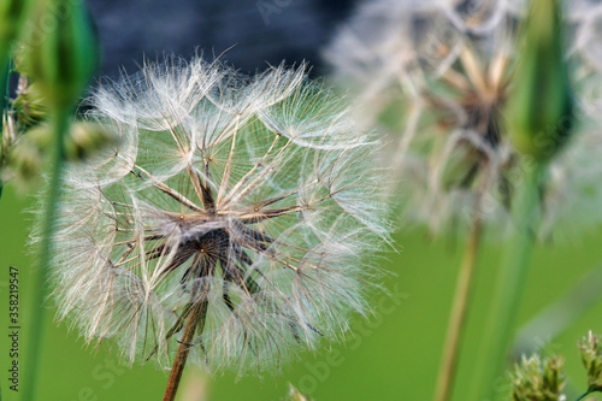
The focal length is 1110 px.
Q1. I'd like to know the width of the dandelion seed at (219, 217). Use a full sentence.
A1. The breadth of the dandelion seed at (219, 217) is about 91 mm.

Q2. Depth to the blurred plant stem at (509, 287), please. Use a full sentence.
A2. From the viewpoint of this photo, the blurred plant stem at (509, 287) is 209 mm away.

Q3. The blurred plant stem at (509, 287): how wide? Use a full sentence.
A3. The width across the blurred plant stem at (509, 287) works out to 5 mm.

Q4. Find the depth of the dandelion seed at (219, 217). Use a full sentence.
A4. The range from the camera to the dandelion seed at (219, 217) is 301 mm.

